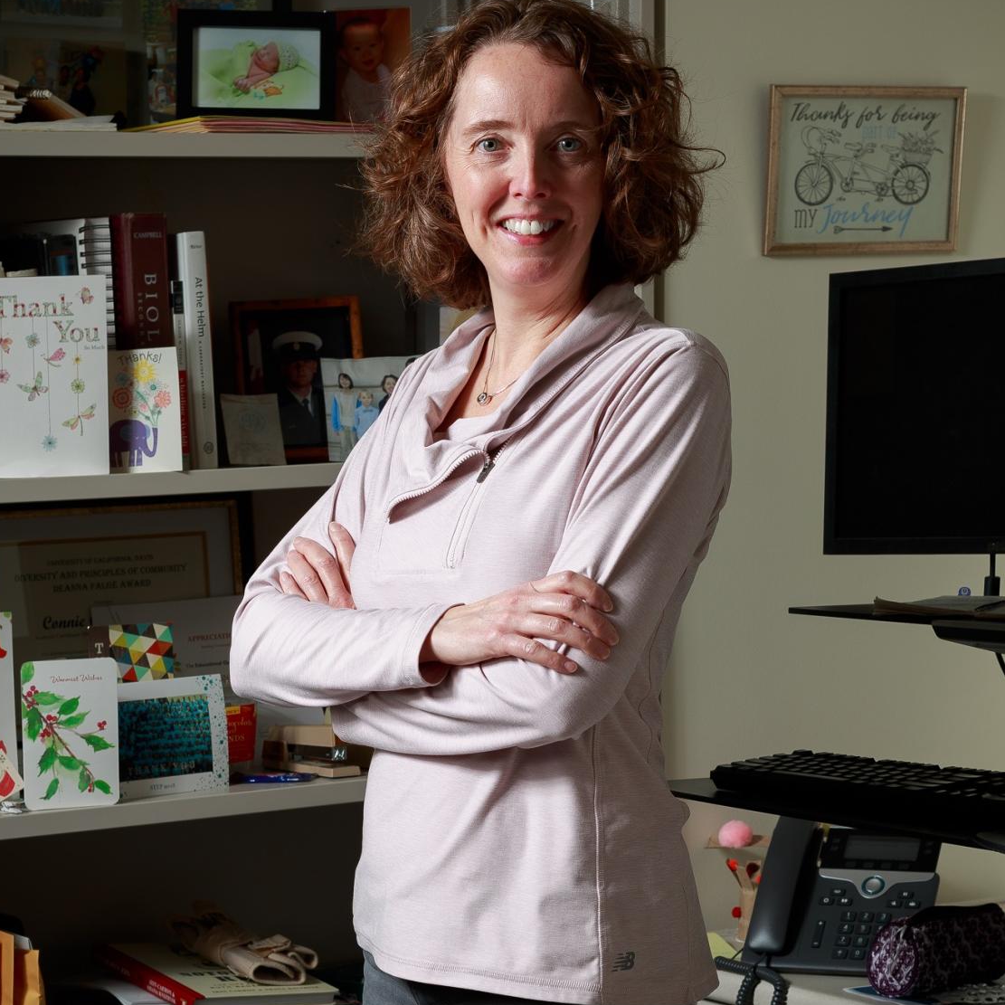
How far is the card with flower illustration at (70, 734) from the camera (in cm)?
249.2
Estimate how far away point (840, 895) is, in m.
2.568
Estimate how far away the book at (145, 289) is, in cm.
257.6
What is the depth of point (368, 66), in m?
2.803
